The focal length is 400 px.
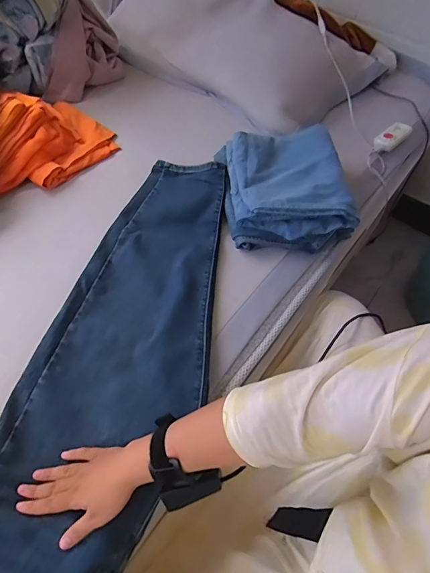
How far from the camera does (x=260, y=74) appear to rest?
3.633ft

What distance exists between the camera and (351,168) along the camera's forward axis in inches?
38.42

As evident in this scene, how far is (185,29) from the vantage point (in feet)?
3.623

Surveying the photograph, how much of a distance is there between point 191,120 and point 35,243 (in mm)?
562

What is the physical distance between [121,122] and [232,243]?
576 millimetres

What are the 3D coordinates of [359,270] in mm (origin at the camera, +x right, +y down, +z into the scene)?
(516, -59, 1426)

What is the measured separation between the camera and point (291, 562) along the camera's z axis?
0.451 m

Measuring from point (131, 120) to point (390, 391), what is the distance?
3.393 ft

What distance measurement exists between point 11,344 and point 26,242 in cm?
18.6

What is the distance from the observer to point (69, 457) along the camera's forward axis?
0.529m

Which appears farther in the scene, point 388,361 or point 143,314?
point 143,314

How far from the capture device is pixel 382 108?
1147 mm

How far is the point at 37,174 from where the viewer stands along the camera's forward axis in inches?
32.62

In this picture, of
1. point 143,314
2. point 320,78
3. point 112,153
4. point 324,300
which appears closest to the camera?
point 143,314

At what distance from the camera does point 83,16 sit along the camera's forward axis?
983mm

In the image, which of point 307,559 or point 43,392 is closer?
point 307,559

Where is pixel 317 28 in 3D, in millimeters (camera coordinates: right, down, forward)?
(269, -675, 1043)

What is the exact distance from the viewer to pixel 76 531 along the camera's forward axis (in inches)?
18.28

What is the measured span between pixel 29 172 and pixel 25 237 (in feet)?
0.575

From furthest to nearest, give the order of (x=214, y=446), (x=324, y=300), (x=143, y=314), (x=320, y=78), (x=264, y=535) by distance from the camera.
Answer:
(x=320, y=78) > (x=324, y=300) > (x=143, y=314) > (x=264, y=535) > (x=214, y=446)

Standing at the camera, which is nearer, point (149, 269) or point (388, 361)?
point (388, 361)

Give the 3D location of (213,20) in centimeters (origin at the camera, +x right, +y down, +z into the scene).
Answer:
(-0.5, -72.9, 109.2)

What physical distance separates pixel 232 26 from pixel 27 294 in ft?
2.983
